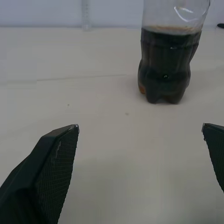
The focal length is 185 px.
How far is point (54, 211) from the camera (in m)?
0.067
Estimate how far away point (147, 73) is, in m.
0.209
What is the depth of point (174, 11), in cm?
18.8
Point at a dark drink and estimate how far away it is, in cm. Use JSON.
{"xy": [165, 70], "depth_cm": 20.1}
